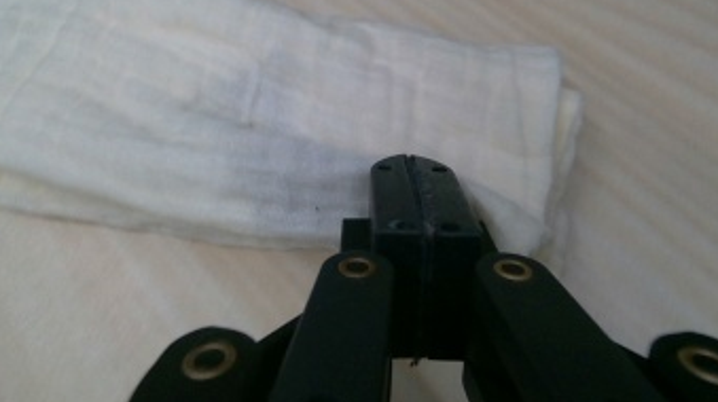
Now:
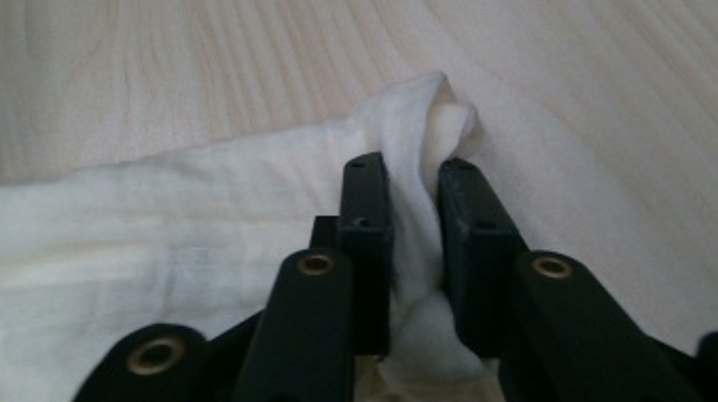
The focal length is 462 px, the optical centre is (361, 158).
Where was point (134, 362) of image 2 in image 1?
on the gripper
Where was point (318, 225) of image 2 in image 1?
on the gripper
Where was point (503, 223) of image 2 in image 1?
on the gripper
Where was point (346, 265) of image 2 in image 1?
on the gripper
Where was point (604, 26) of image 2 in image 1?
out of view
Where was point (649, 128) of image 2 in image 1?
out of view
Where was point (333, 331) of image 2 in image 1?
on the gripper
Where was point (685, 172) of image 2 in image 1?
out of view
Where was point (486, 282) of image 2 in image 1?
on the gripper
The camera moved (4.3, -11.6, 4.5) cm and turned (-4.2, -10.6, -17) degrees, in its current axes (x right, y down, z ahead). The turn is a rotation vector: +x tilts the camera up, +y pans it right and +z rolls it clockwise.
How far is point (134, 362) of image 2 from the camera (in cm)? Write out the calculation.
In image 1: it moves with the camera, so can't triangulate
Estimated depth ≈ 5.3 cm
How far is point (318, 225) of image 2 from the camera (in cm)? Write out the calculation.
In image 1: it moves with the camera, so can't triangulate
Estimated depth ≈ 8.3 cm
